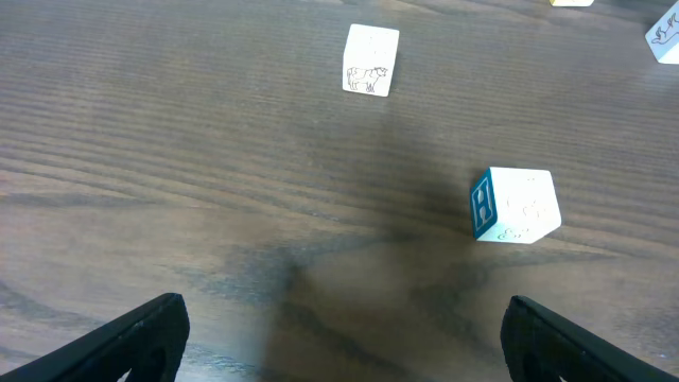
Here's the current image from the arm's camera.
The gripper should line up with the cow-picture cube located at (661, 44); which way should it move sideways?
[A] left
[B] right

B

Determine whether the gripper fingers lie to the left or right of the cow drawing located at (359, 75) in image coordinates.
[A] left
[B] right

A

